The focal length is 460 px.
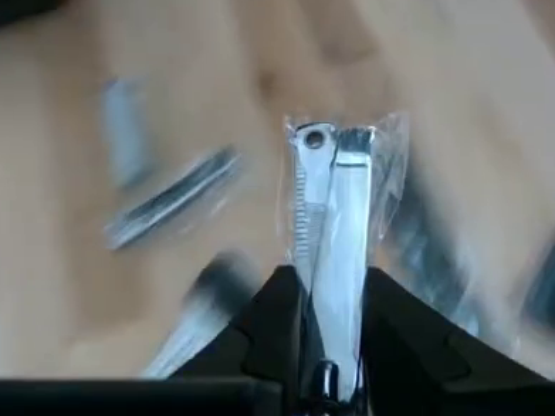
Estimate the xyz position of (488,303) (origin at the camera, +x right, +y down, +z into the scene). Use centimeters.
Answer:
(10.4, 4.7, 22.4)

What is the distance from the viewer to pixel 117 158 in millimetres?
279

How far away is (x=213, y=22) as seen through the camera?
1.002 feet

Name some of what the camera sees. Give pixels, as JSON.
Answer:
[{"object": "clear-wrapped silvery nail clipper", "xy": [328, 220]}]

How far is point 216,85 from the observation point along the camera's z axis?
288 mm

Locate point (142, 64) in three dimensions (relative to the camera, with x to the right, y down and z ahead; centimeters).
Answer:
(-8.7, -9.3, 30.0)

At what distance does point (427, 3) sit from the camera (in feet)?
0.952

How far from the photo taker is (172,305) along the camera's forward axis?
0.799 ft

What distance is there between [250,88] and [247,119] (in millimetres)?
22

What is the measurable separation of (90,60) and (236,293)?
0.188 m

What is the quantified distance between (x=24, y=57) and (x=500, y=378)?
348mm

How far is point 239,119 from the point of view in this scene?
0.278 m

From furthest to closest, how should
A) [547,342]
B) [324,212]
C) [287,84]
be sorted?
[287,84], [547,342], [324,212]

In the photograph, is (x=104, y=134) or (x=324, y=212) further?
(x=104, y=134)

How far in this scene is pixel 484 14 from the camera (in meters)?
0.282

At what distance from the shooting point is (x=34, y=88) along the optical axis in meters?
0.304

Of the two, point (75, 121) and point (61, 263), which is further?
point (75, 121)
